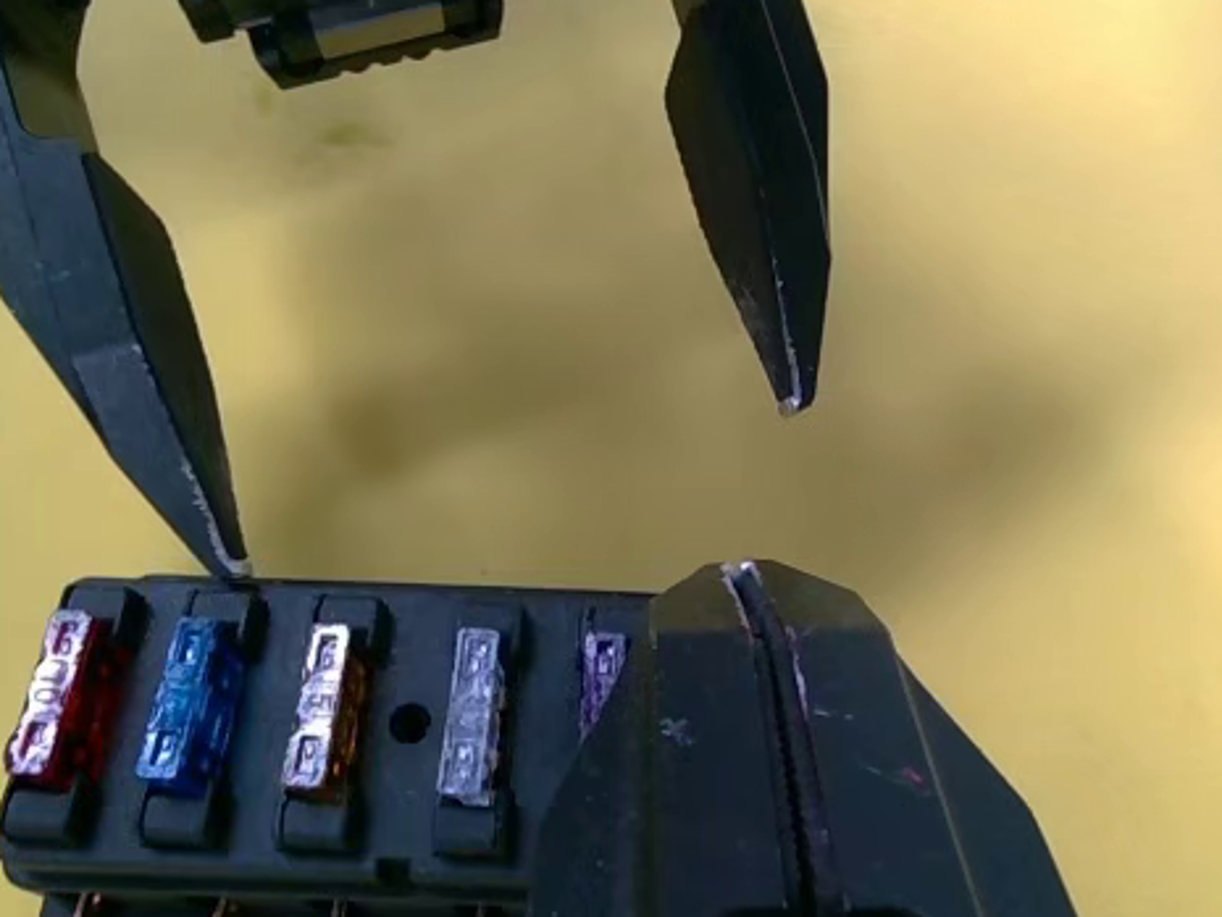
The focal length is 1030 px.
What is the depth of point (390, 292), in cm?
17.8
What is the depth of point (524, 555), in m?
0.156
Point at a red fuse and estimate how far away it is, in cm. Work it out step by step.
Location: (56, 747)
Opposite edges: (43, 787), (101, 617)
Size in the image = √((101 − 43)² + (787 − 617)²) = 180 px
Physical size ≈ 2.0 cm
Depth = focal length × physical size / size in the image = 1030 × 2.0 / 180 = 11.4 cm
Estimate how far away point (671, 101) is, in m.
0.147
